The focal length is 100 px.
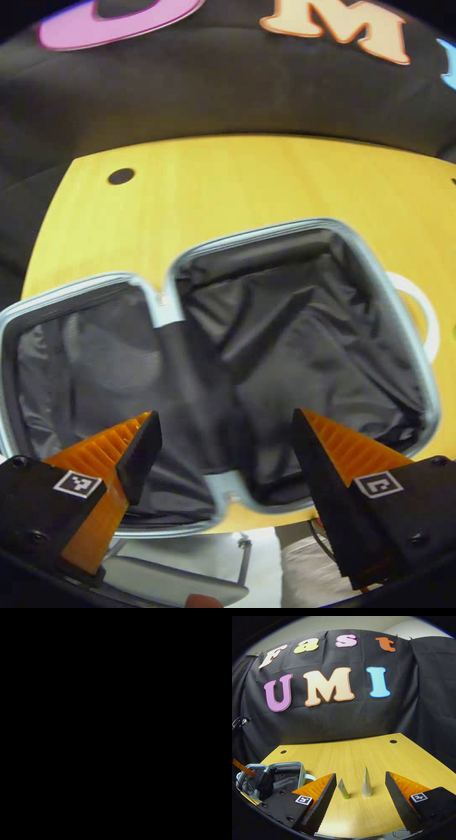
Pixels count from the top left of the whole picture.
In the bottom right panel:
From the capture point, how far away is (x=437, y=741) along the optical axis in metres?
0.583

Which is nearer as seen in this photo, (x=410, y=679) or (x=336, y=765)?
(x=336, y=765)

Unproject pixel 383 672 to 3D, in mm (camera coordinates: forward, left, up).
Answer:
(646, -292, 515)

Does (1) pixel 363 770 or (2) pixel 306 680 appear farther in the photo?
(2) pixel 306 680

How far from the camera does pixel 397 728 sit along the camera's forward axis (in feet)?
2.592

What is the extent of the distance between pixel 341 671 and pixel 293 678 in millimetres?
374

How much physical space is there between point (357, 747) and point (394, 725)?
40.1 centimetres

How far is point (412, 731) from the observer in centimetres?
80.1

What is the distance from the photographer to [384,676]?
0.654 m

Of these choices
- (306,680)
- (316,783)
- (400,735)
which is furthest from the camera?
(400,735)

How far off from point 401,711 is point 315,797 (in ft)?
2.885

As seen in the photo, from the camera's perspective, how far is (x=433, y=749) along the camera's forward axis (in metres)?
0.619

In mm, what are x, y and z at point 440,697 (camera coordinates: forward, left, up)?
(487, -771, 303)

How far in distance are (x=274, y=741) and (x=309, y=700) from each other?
54.5 cm

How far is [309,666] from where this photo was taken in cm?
60.1

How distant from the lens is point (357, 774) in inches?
16.29

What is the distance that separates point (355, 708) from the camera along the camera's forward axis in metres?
0.719
